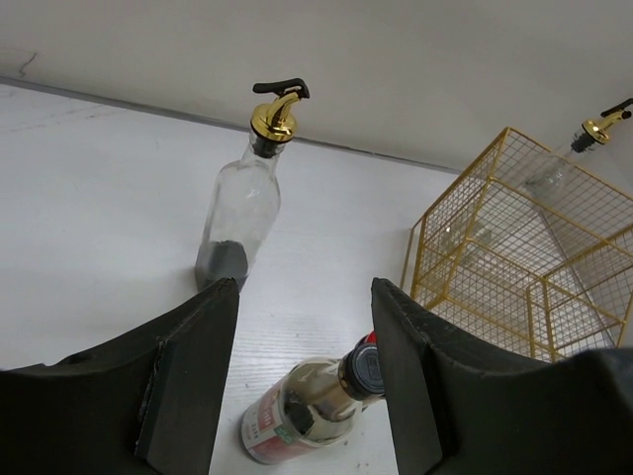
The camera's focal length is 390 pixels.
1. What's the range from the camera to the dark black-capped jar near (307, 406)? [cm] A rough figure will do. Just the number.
28
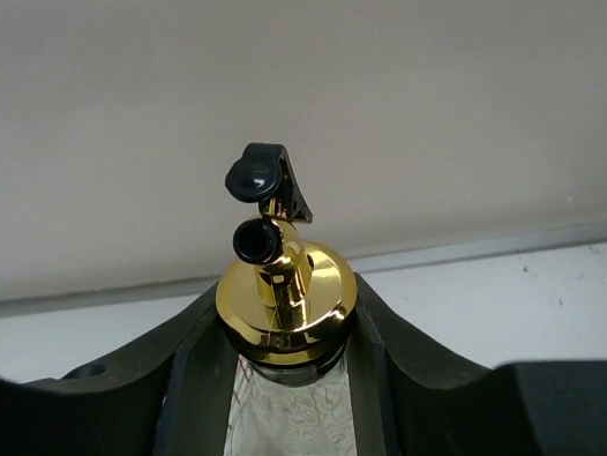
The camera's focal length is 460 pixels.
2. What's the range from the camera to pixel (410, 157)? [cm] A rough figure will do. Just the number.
41
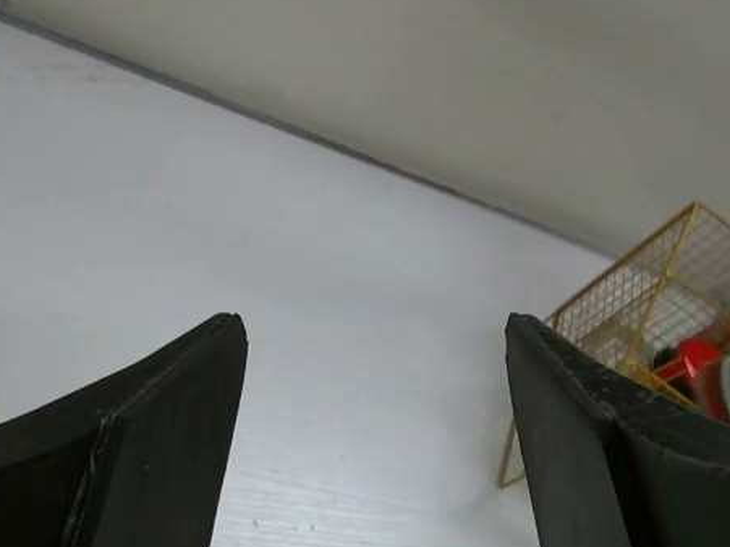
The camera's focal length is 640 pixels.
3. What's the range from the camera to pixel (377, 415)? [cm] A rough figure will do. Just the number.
56
